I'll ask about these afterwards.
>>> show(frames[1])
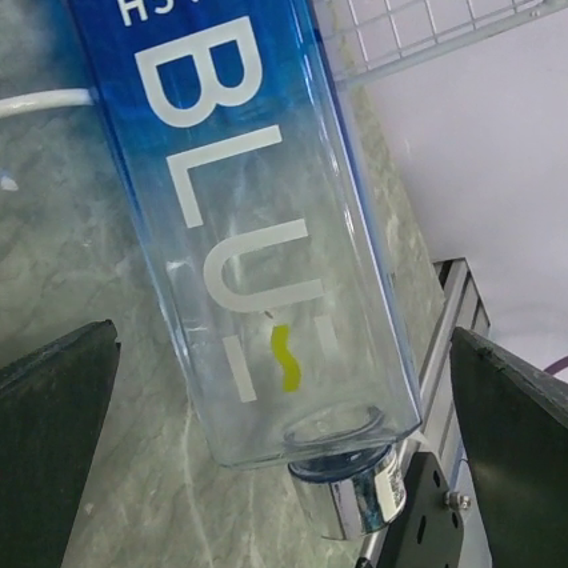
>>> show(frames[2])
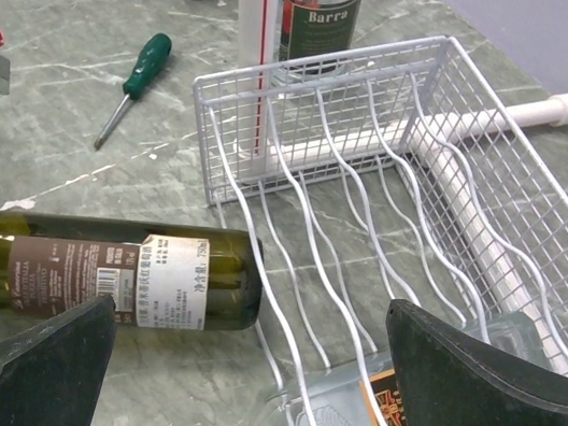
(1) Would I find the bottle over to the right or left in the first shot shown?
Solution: left
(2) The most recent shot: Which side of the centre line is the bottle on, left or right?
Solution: left
